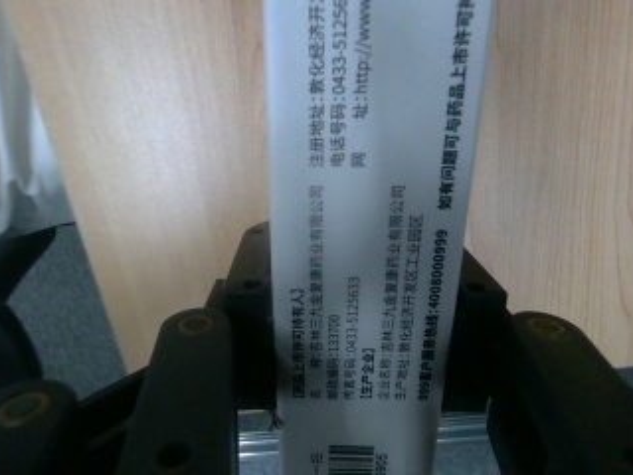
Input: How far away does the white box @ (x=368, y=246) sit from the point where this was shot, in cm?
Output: 6.7 centimetres
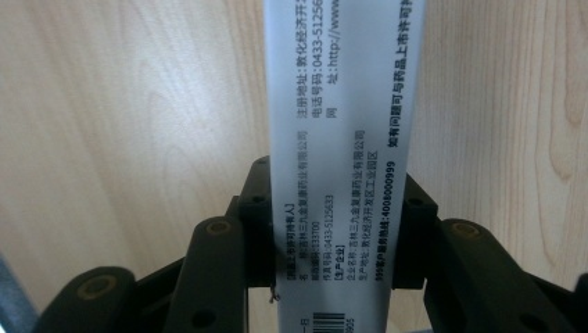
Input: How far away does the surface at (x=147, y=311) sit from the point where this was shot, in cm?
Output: 6.3 centimetres
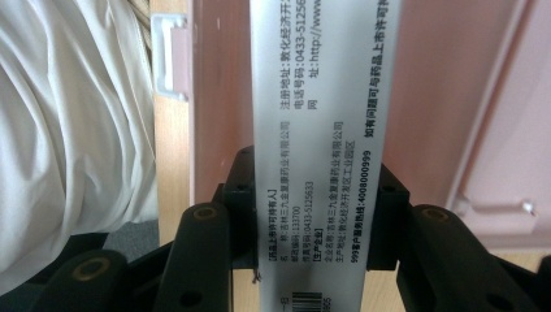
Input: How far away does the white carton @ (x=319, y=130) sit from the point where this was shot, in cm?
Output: 6.5 centimetres
